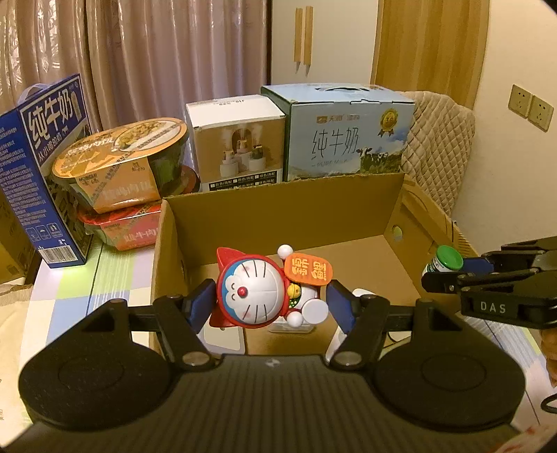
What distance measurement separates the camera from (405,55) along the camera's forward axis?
1.571 ft

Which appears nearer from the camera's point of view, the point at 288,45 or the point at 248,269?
the point at 248,269

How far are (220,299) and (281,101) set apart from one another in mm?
312

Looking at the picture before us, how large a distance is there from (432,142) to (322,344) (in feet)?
2.057

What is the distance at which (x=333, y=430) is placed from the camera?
37mm

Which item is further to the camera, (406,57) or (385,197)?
(406,57)

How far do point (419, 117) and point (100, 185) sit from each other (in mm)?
695

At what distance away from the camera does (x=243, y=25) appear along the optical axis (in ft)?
3.272

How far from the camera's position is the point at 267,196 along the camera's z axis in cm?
30.9

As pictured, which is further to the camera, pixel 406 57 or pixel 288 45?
pixel 288 45

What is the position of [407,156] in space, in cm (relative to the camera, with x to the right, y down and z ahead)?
(35.3, -16.9, 60.0)

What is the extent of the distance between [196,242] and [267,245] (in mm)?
99

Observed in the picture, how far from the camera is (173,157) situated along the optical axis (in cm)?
31.7

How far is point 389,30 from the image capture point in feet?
1.405

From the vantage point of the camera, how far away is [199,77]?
1.074 meters

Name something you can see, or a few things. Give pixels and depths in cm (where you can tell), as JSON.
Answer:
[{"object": "open cardboard box", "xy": [279, 206], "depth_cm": 32.3}, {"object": "Doraemon figurine", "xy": [258, 291], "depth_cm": 13.3}, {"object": "green-capped bottle", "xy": [447, 260], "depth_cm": 18.4}, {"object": "white humidifier box", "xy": [238, 143], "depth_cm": 34.7}, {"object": "dark blue milk carton", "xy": [38, 164]}, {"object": "light blue milk carton", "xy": [345, 136], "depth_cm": 39.7}]

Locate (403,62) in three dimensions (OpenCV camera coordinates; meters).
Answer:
(0.323, -0.389, 0.490)

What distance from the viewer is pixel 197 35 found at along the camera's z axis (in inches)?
36.73
